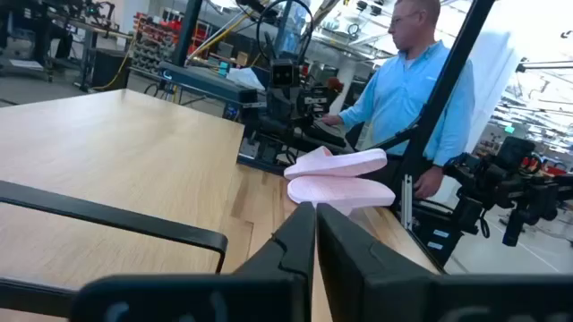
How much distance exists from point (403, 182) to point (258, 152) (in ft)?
1.314

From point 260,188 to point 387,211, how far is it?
1.214 feet

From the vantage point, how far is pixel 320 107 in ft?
2.043

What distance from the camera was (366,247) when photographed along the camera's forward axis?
0.227ft

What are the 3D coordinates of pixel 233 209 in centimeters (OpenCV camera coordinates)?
(-9.8, 8.1, 51.1)

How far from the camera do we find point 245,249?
41.4 centimetres

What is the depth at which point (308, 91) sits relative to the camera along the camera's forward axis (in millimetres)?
605

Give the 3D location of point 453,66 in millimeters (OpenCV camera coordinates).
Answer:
(387, -229, 677)

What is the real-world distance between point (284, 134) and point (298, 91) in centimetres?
15.0

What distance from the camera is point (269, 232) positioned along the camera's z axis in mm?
479

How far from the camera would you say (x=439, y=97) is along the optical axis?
0.702 metres

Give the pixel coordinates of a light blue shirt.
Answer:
[412, 85]

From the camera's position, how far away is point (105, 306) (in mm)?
35

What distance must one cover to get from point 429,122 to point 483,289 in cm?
77.2

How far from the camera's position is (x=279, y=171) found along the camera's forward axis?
2.514 feet

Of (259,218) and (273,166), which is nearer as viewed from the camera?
(259,218)

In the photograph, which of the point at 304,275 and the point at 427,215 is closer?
the point at 304,275

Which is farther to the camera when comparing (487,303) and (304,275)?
(304,275)
